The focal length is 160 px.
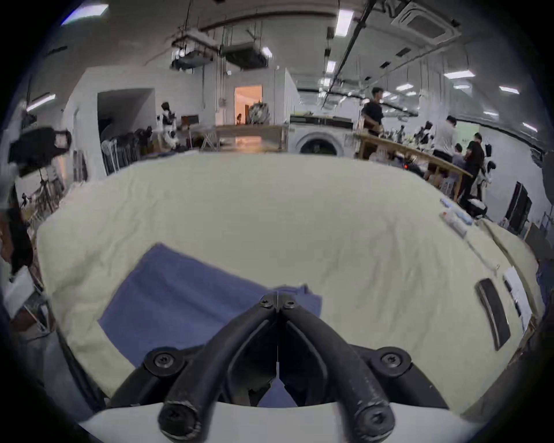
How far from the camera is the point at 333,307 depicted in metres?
0.170

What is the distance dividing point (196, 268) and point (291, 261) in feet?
0.452

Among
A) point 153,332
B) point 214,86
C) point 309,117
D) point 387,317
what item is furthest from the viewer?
point 214,86

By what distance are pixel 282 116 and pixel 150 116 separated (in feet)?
14.993

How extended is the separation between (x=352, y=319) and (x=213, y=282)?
17.7 centimetres

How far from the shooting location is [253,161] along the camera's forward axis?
74.1cm

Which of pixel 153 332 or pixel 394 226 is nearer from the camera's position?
pixel 153 332

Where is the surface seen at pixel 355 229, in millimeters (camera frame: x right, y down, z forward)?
(153, 15, 298)

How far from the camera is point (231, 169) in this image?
2.010 ft

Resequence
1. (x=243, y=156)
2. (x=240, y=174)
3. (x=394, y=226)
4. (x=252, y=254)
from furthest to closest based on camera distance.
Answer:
(x=243, y=156)
(x=240, y=174)
(x=394, y=226)
(x=252, y=254)

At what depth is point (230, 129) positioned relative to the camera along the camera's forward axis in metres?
1.453

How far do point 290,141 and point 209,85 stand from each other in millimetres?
5733

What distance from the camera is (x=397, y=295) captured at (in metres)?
0.171

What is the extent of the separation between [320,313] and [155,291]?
0.709 feet

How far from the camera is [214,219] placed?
1.029ft

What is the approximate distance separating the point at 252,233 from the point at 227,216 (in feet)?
0.261

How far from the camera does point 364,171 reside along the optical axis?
27.02 inches

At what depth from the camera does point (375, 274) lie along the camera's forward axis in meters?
0.206

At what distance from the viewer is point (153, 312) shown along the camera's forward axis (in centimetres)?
14.5

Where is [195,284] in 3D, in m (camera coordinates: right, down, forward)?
(-0.107, 0.083, 0.188)

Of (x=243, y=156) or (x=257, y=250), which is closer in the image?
(x=257, y=250)

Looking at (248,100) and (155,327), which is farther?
(248,100)

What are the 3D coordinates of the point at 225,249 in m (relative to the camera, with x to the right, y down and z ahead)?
(-0.081, 0.044, 0.247)
